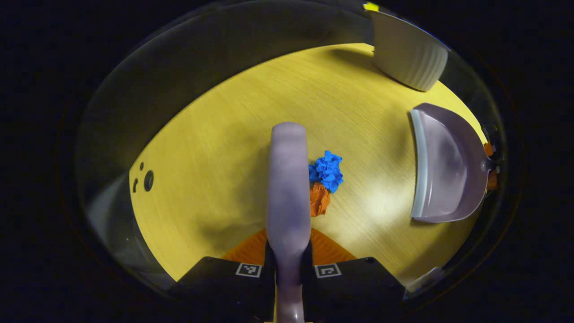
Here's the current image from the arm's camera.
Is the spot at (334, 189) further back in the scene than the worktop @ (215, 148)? No
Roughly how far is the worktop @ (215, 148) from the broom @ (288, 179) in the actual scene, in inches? About 6.0 inches
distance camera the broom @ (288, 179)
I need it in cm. About 11.9 centimeters
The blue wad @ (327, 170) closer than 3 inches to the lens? No
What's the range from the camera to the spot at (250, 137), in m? About 0.206 meters
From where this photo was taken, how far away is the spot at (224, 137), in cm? About 21.2 centimeters
